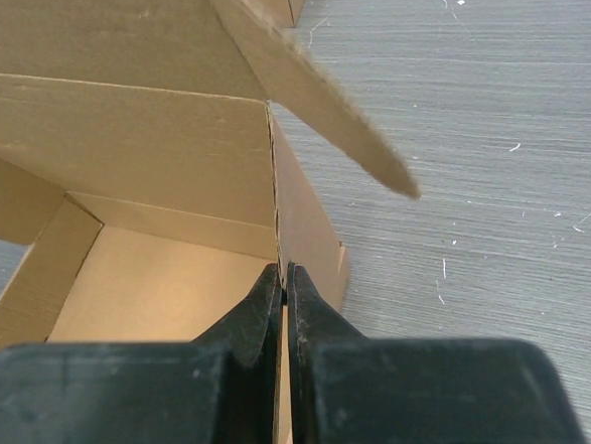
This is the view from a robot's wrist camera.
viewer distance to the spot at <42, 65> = 13.4 centimetres.
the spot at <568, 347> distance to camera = 28.2 centimetres.
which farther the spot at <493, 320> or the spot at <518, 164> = The spot at <518, 164>.
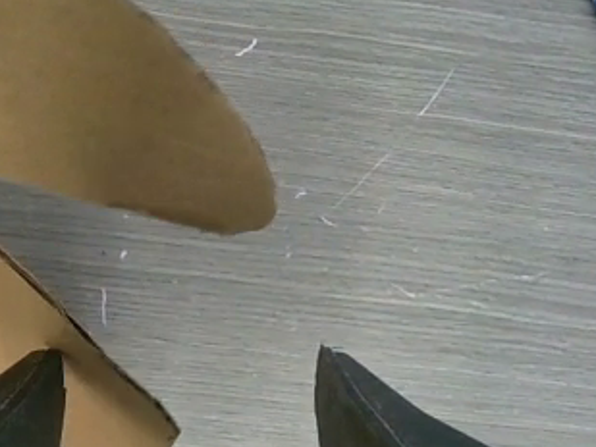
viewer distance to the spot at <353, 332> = 35.7 centimetres.
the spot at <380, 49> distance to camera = 37.2 centimetres.
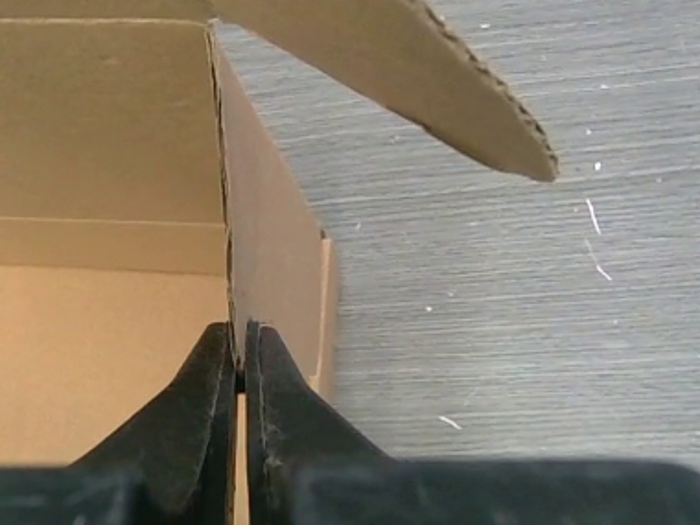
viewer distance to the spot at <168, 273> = 34.4 centimetres.
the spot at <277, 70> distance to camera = 37.4 centimetres.
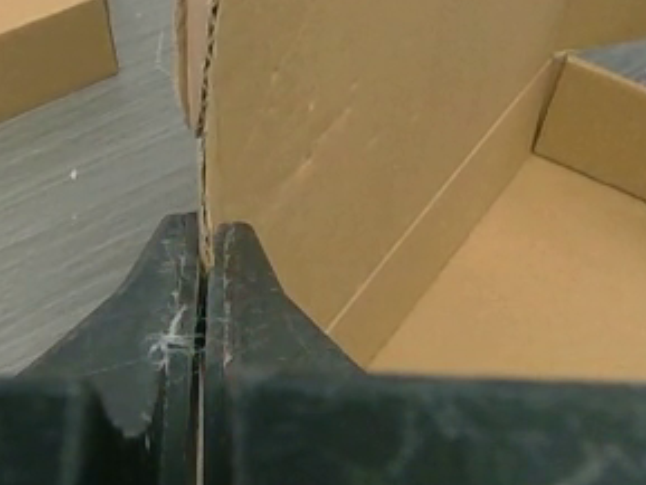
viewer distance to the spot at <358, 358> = 36.0 centimetres.
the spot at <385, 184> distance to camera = 28.4 centimetres.
